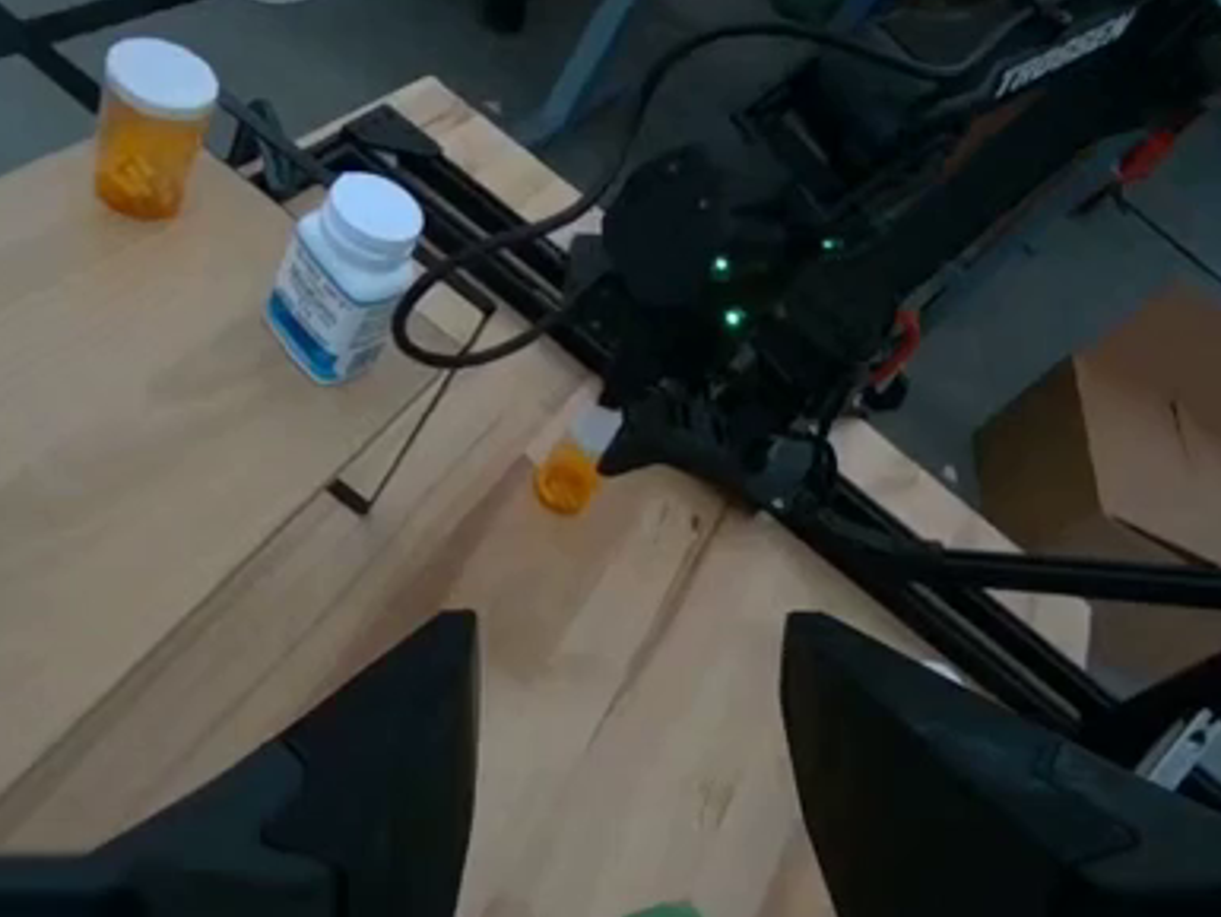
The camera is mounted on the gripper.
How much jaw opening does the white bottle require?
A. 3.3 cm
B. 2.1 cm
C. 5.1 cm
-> C.
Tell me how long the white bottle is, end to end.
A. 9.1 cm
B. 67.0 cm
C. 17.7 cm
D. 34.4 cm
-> A.
